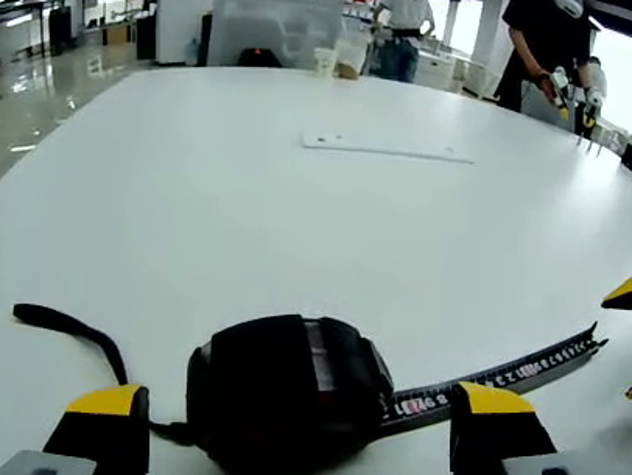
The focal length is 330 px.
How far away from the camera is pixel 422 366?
0.668 feet

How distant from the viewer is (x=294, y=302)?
236mm

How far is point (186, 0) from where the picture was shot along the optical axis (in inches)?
155.79

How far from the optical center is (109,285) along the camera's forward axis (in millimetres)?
218

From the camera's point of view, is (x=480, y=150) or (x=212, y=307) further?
(x=480, y=150)

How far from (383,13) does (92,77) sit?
151.58 inches

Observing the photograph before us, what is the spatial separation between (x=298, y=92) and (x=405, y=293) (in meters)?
0.587

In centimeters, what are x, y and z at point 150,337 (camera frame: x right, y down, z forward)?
(-11.0, 6.7, 19.3)

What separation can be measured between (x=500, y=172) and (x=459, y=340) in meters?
0.406

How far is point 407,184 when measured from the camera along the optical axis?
40.3 cm

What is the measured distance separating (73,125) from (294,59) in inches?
29.66

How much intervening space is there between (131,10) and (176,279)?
6.088 metres

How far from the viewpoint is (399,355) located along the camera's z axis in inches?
8.23

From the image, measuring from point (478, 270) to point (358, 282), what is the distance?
127mm

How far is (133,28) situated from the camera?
405.8 centimetres

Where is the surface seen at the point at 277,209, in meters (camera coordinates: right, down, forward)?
(-0.038, -0.028, 0.323)

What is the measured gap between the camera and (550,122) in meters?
1.178

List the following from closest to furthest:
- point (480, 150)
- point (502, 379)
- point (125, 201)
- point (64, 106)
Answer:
point (502, 379), point (125, 201), point (480, 150), point (64, 106)

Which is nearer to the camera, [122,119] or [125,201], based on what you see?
[125,201]

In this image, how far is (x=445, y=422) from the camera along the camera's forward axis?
17.0 cm

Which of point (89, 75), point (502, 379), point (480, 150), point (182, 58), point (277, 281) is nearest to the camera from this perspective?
point (502, 379)

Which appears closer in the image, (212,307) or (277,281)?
(212,307)

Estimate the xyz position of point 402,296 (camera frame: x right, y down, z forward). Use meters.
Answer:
(0.069, 0.047, 0.252)
